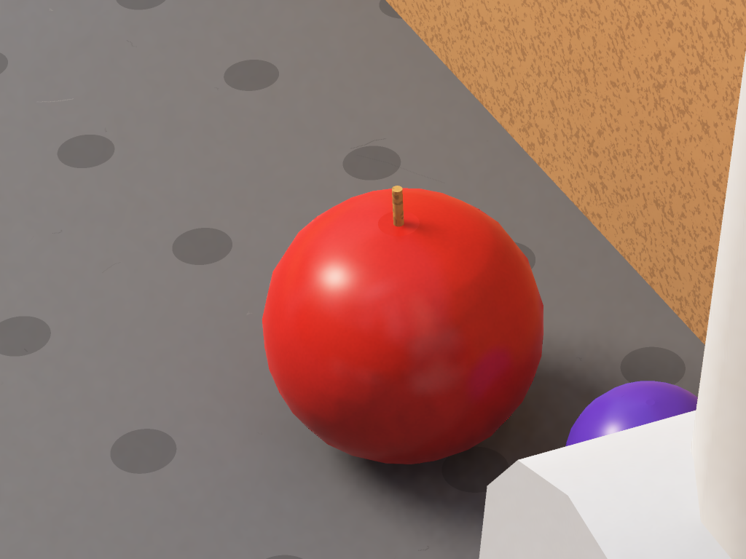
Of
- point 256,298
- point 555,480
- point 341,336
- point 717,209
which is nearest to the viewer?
point 555,480

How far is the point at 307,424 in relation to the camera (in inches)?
24.62

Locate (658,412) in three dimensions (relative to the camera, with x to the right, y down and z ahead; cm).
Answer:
(6.5, 3.0, 59.3)

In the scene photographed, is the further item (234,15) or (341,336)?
(234,15)

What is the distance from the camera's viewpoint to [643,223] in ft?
2.242

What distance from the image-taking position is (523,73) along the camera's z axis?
726 millimetres

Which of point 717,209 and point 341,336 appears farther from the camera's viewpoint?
point 717,209

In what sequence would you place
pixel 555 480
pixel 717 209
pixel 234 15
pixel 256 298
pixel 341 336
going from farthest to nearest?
pixel 234 15 → pixel 256 298 → pixel 717 209 → pixel 341 336 → pixel 555 480

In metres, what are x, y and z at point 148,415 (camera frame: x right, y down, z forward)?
(-0.057, 0.035, 0.659)

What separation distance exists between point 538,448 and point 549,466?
22.1cm

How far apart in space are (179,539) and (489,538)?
17.8 centimetres

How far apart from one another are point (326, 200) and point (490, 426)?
0.127 metres

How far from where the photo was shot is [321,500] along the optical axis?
63.3 cm

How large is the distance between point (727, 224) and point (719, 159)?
0.260 m

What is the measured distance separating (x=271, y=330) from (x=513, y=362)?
0.058 m

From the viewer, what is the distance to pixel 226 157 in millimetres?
745

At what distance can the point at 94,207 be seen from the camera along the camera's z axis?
2.392ft

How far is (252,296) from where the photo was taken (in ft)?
2.281

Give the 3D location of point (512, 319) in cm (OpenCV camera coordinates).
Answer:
(3.3, 0.9, 61.1)

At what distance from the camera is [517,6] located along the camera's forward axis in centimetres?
71.5

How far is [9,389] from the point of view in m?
0.670

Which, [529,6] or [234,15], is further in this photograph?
[234,15]

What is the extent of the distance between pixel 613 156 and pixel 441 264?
0.099 metres
